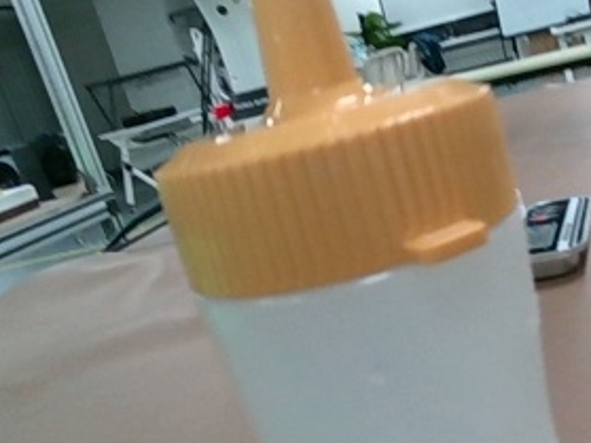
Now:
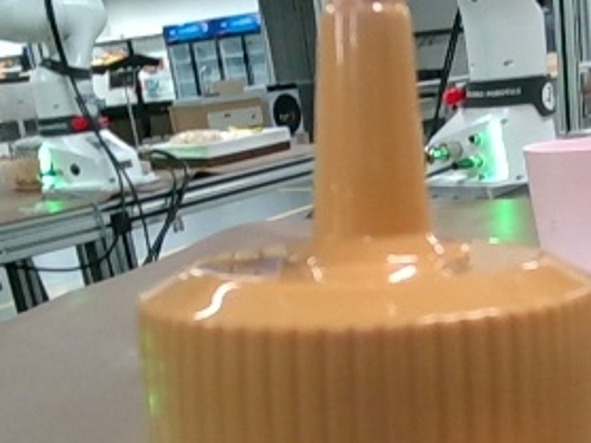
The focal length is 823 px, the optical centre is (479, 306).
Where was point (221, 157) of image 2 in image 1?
out of view
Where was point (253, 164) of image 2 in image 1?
[3, 229]
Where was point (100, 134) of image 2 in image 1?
out of view
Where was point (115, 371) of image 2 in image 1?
out of view
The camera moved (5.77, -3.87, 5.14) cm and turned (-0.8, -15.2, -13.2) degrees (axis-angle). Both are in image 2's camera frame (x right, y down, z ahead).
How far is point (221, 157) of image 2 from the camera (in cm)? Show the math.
Same point in image 1: out of view, so can't triangulate
Estimated depth ≈ 182.5 cm
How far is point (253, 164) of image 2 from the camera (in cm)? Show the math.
Same point in image 1: (3, 229)
Lens distortion: small
With the camera's turn undone = (3, 229) rotated by (0.8, 15.2, 13.2) degrees = (286, 153)
Disparity in x = 286 - 253 = 33 px
Pixels from centre = 286 - 479 = -193 px
Depth = (focal length · move right - pixels from centre · move ahead) / disparity = (823 · 5.77 - (-193) · 5.14) / 33 = (4748.71 - (-992.02)) / 33 = 5740.73 / 33 = 174.0 cm
